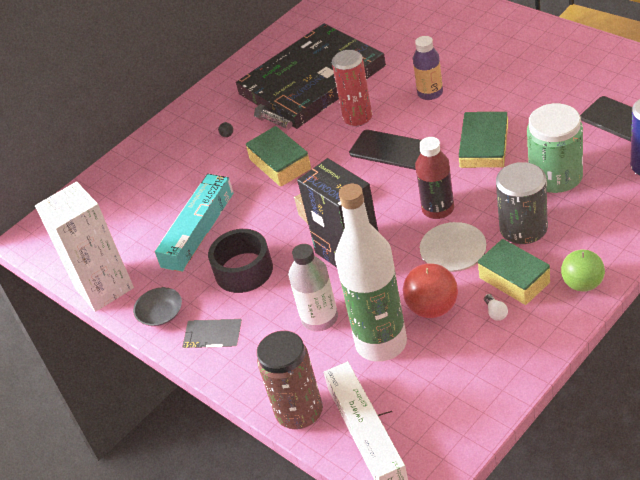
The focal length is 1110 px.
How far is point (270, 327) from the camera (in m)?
1.672
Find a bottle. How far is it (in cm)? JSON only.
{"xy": [369, 282], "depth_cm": 147.3}
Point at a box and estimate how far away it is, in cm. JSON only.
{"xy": [305, 75], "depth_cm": 204.6}
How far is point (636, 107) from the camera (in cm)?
169.5
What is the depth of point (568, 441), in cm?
220.4
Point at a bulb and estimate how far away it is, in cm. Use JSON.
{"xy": [495, 308], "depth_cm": 159.1}
